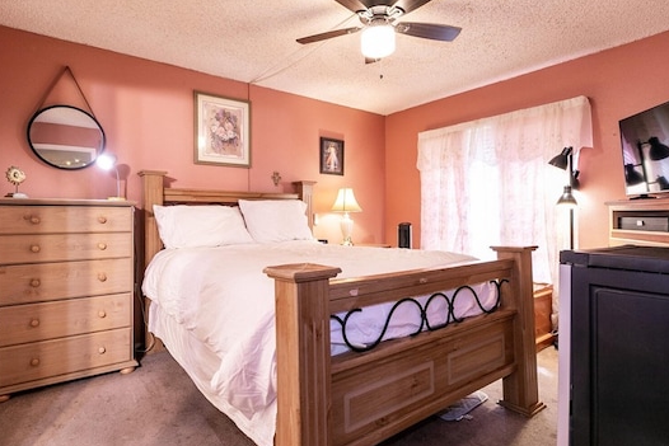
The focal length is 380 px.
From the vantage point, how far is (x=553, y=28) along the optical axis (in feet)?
9.07

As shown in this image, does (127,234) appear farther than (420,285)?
Yes

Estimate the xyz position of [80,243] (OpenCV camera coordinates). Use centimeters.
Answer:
(-162, 13, 237)

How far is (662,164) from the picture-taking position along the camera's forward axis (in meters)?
2.46

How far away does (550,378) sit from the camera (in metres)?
2.59

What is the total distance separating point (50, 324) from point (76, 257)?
42cm

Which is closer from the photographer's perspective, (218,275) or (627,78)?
(218,275)

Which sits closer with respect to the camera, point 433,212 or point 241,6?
point 241,6

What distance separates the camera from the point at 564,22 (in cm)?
267

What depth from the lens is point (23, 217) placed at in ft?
7.12

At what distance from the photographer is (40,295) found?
2.23 metres

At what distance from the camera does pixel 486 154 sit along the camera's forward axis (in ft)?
12.8

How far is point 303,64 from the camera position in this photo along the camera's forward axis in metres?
3.32

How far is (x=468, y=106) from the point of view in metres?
4.09

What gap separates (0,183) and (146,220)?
0.97 metres

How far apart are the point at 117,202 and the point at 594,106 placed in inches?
147

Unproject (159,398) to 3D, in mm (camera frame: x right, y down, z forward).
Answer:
(-1024, 1024, 2201)

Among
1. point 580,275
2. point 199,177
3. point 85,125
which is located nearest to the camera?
point 580,275

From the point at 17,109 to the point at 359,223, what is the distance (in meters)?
3.45

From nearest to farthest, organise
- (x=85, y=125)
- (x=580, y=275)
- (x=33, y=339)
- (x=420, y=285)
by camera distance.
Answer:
(x=580, y=275) → (x=420, y=285) → (x=33, y=339) → (x=85, y=125)

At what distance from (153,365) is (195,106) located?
2.21 m

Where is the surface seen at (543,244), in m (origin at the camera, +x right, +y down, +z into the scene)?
(1.86, 0.19, 3.48)

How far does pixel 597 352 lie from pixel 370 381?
2.73ft
